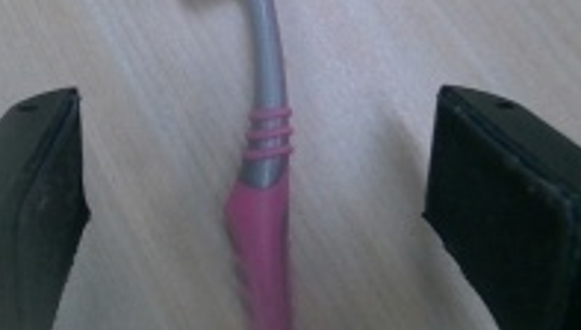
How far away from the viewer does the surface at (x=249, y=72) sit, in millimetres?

Estimated at 125 mm.

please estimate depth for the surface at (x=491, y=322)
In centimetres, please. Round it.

I'd say 12 cm.

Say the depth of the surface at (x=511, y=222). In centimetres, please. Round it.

About 8 cm.

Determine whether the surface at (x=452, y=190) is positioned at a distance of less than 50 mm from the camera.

No.

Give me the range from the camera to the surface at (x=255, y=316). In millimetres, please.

Roughly 120 mm.

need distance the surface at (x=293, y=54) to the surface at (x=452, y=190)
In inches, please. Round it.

I get 2 in.

